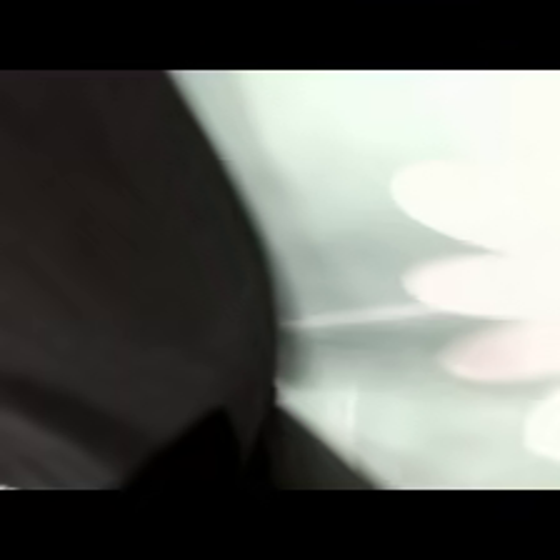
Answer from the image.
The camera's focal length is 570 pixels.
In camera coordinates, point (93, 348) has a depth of 9.4 in.
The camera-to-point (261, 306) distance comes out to 7.0 in.
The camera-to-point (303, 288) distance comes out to 6.5 in.
